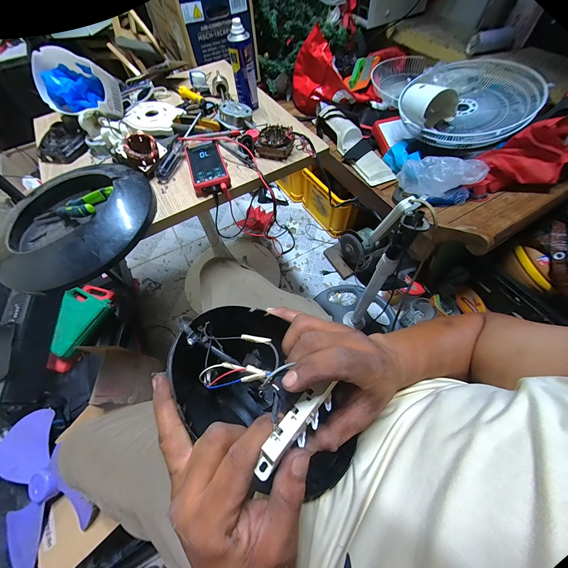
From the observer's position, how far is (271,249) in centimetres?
134.1

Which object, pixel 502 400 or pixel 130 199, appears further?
pixel 130 199

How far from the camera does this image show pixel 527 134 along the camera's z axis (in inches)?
29.62

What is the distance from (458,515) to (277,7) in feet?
5.170

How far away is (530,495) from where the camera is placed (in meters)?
0.151

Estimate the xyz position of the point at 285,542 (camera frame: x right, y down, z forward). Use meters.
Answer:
(0.001, 0.172, 0.164)

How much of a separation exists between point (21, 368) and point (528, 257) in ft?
5.470

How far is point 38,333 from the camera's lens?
80.1 cm

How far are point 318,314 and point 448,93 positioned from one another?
2.769 feet

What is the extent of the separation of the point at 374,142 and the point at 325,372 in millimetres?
1183

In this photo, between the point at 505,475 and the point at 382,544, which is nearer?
the point at 505,475

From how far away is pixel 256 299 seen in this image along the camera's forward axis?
1.738 feet

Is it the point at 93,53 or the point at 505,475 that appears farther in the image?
the point at 93,53

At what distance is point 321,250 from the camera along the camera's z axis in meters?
1.336

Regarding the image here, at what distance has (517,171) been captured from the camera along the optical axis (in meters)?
0.783

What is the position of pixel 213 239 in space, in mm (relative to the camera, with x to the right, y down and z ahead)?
(-270, -173, 949)

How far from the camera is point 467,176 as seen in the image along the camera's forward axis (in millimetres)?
783

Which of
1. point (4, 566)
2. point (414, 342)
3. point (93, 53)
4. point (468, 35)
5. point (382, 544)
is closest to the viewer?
point (382, 544)

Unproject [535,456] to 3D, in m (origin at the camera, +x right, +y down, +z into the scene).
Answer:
(0.163, 0.112, 0.160)

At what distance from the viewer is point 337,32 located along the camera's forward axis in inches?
43.59

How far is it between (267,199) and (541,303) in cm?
131.9

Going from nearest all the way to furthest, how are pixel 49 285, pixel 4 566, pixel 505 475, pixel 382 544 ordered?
1. pixel 505 475
2. pixel 382 544
3. pixel 49 285
4. pixel 4 566

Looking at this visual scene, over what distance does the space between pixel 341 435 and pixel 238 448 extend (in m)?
0.092
